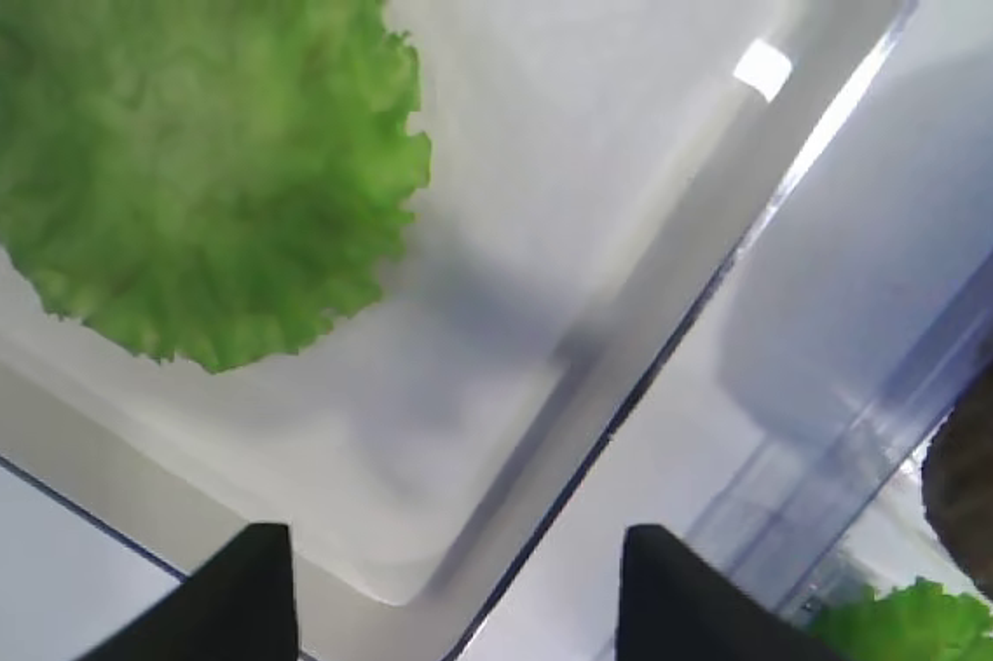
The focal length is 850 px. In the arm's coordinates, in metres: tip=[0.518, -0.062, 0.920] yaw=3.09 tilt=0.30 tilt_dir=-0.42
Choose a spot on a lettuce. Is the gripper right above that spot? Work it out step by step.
Lettuce: at (201, 170)
Going straight down, the gripper lands at: (566, 392)
Offset right in the picture ≈ -0.083 m
Offset up in the picture ≈ 0.053 m
Picture right, in the arm's axes = (cos(yaw), sin(yaw)) = (cos(3.09), sin(3.09)) = (-0.999, 0.052)
Picture up, in the arm's axes = (-sin(yaw), cos(yaw)) = (-0.052, -0.999)
Move = offset right · picture right + offset up · picture up = -0.083 · (-0.999, 0.052) + 0.053 · (-0.052, -0.999) = (0.080, -0.057) m
Target = tip + move = (0.518, -0.062) + (0.080, -0.057) = (0.598, -0.119) m
Distance to move = √(0.080² + (-0.057)²) = 0.098 m
Lined up (within 0.02 m)? 0.098 ≥ 0.02, so no
